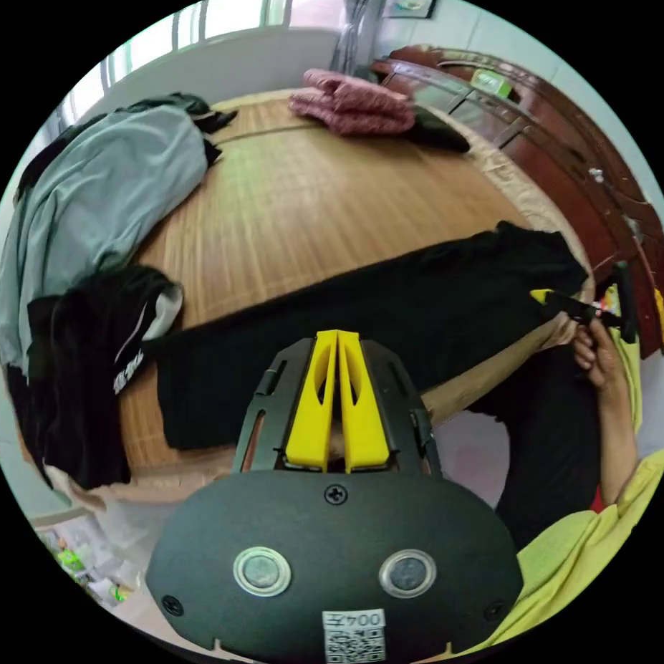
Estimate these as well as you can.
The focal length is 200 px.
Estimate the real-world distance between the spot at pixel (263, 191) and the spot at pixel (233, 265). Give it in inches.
Straight line: 7.2 inches.
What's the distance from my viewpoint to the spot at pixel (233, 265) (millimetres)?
Somewhere near 261 millimetres.
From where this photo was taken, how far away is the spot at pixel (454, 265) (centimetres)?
Roughly 28.3 centimetres.
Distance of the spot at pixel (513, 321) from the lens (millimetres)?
254 millimetres from the camera.
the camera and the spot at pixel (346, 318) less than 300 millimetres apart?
yes
